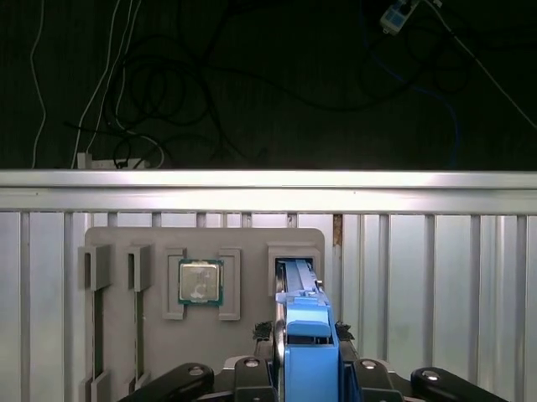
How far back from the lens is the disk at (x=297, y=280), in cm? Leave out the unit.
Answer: 19.1
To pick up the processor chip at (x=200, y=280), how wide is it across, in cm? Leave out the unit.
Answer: 3.7
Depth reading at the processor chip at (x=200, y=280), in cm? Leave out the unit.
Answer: 27.3
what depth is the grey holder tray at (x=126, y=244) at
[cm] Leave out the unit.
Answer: 28.3
